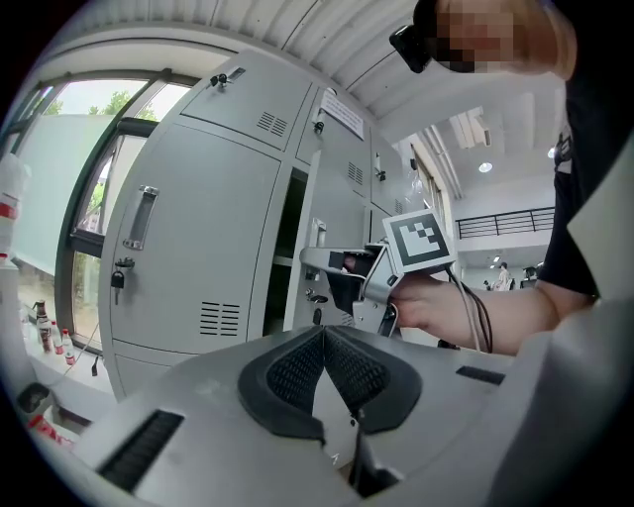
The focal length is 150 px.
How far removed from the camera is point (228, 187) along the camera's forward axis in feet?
0.791

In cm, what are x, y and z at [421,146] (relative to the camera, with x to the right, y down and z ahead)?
(287.6, -301.1, 316.6)

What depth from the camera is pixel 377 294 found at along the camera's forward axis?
143 millimetres

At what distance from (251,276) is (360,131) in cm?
65.4

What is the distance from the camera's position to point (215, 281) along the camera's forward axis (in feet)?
0.737

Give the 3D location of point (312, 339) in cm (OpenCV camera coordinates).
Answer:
(-0.4, 5.8, 9.2)

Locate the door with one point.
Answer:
(337, 213)

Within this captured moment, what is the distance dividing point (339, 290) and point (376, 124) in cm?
192.9

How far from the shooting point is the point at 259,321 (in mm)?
261

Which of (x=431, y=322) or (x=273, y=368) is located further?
(x=431, y=322)

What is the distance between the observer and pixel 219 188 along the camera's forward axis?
0.761 ft

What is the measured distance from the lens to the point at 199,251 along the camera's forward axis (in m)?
0.212

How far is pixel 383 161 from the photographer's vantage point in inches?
22.64

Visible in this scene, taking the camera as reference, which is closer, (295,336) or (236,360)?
(236,360)

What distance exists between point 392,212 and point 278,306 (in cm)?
55.0

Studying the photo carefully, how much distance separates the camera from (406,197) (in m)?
0.682

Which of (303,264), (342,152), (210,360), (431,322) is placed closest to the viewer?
(210,360)

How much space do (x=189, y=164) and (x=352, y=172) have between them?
0.429 meters
